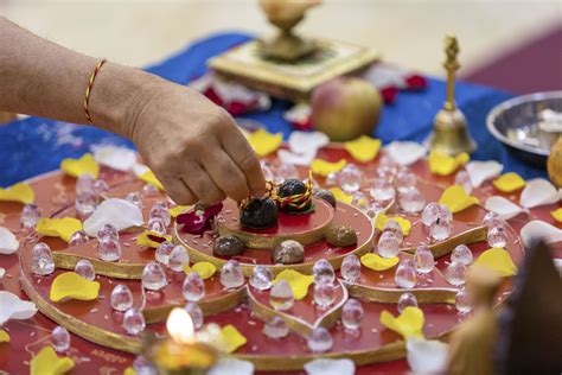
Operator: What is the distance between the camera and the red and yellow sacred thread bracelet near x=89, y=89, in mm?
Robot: Roughly 1238 mm from the viewpoint.
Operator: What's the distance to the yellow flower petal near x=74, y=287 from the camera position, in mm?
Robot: Roughly 1162 mm from the viewpoint.
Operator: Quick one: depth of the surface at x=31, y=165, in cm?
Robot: Somewhere near 157.1 cm.
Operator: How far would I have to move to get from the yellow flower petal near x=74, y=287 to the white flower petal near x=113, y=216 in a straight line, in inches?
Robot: About 4.5 in.
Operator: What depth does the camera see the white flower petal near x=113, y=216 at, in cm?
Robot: Close to 126.0 cm.
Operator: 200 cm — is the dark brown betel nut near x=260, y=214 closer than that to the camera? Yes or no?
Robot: Yes.
